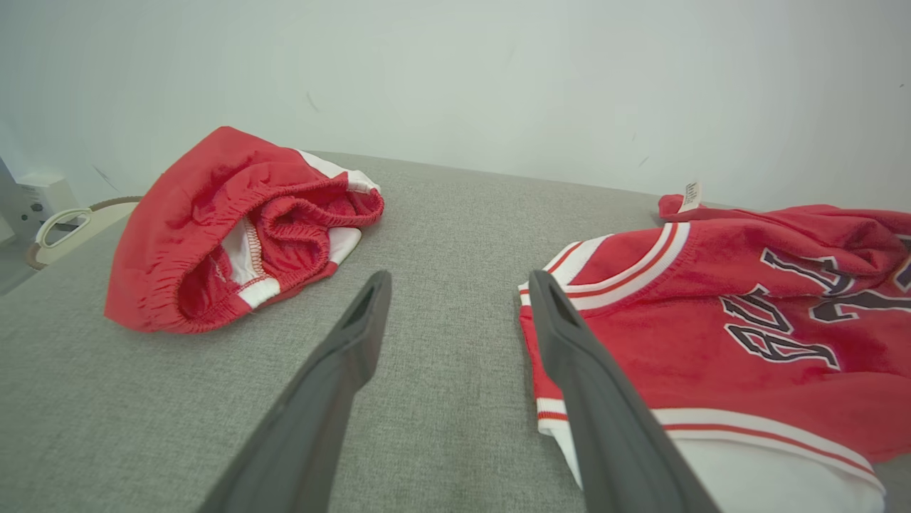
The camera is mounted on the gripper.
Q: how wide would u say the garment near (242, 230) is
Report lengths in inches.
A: 4.3 inches
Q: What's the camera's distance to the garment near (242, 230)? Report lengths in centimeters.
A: 20.3 centimeters
